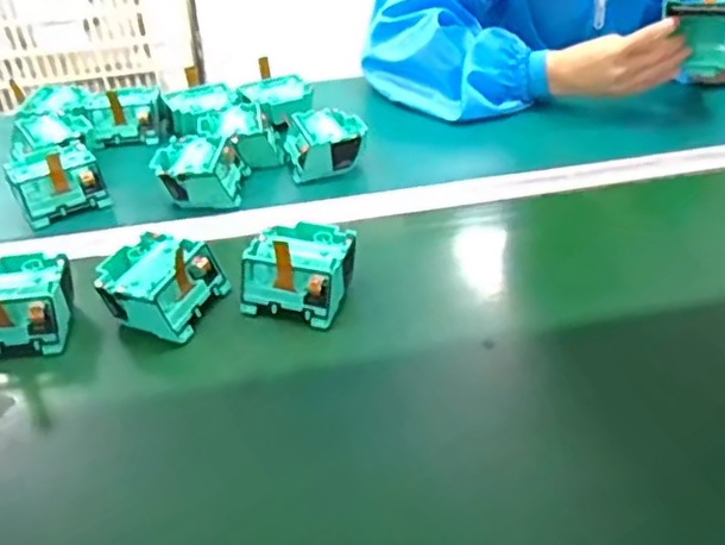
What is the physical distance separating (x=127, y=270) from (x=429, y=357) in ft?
0.761

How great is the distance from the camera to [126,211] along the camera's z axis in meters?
0.779

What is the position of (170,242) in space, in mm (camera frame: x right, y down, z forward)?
(-149, -24, 563)

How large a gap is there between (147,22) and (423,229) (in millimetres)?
960

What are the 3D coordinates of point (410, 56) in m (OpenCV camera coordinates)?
(0.054, -0.244, 0.820)

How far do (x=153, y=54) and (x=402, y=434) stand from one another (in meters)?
1.121

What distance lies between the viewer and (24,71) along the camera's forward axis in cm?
133.1

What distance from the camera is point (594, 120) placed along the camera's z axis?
2.748ft

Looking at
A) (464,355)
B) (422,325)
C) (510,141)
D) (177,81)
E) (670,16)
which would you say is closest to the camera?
(464,355)

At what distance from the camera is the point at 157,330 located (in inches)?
20.55

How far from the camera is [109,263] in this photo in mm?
556

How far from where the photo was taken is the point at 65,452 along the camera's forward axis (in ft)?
1.545

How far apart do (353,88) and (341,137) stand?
0.711 feet

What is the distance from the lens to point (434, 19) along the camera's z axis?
0.810 metres

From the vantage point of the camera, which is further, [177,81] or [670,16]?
[177,81]

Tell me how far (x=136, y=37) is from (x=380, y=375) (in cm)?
109.6

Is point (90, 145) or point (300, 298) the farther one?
point (90, 145)

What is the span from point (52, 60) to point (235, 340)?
1041 mm

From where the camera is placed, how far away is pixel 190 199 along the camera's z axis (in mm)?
665

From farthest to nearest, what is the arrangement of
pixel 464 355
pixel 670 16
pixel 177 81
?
pixel 177 81, pixel 670 16, pixel 464 355

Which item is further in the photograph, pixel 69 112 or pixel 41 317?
pixel 69 112

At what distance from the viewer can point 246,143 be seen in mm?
715

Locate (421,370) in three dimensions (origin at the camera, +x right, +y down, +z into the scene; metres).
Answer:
(0.041, 0.068, 0.502)
